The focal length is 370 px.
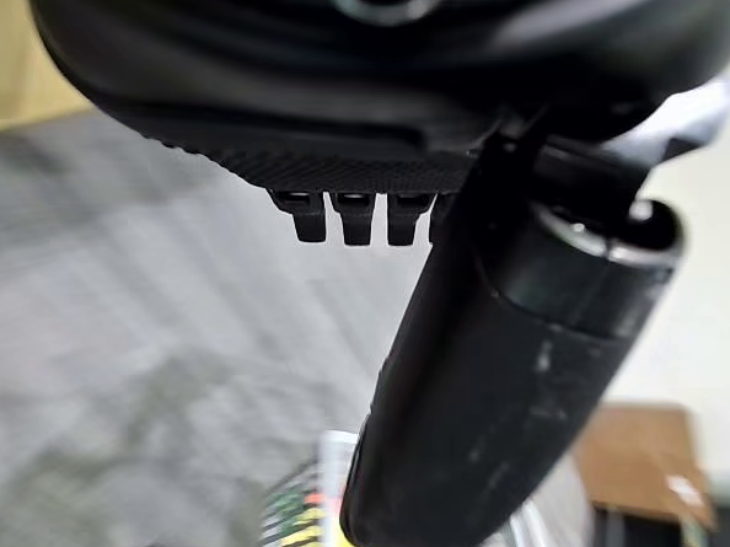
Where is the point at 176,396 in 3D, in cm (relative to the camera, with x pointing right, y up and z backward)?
(-35.1, -23.1, -70.8)

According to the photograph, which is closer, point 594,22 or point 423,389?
point 594,22

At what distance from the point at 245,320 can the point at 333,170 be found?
83.0cm

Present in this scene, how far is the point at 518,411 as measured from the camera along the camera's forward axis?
6.0cm

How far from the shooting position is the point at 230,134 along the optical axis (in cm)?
5.6

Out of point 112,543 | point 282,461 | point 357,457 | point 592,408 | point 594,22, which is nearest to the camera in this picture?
point 594,22

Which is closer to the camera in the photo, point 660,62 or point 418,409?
point 660,62

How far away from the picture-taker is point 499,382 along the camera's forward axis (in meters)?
0.058

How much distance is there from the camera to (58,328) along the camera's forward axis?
60.0 cm

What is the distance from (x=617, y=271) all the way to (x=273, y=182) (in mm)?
65

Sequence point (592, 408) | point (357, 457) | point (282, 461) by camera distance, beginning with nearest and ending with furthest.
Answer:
point (592, 408) → point (357, 457) → point (282, 461)

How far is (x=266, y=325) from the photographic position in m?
0.882

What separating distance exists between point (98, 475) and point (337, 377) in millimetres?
544

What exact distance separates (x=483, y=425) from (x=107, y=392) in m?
0.741

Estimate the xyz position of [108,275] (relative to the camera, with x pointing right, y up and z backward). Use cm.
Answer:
(-44.0, -0.6, -66.8)

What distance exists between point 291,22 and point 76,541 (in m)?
0.796

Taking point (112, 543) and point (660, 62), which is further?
point (112, 543)

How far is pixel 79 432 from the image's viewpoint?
1.939ft

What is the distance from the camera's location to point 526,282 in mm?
51

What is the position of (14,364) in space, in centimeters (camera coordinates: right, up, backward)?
(-50.3, -13.1, -55.2)

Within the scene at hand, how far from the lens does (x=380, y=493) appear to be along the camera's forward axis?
0.269 ft

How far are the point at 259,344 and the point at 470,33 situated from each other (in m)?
0.877

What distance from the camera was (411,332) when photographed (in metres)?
0.069
